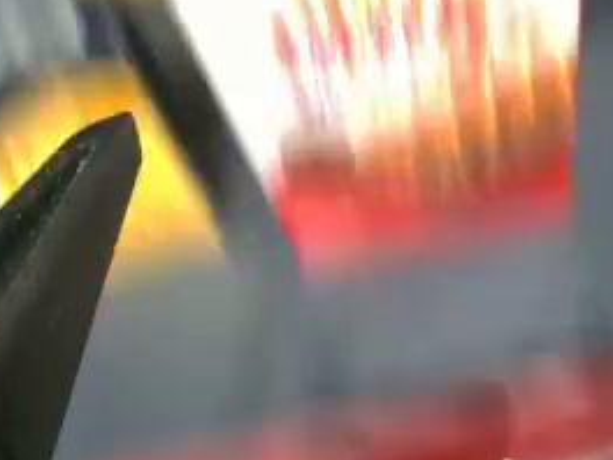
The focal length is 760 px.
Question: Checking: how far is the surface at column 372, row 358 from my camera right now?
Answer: 0.255 m

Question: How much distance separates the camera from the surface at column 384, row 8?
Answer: 0.173 m

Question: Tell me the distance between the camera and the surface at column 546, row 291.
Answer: 0.255 m

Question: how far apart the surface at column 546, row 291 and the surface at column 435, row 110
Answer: 0.089 m

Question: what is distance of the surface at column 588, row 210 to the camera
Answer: 0.266 m

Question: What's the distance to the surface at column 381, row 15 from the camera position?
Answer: 0.175 m

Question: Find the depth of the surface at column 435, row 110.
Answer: 0.202 m

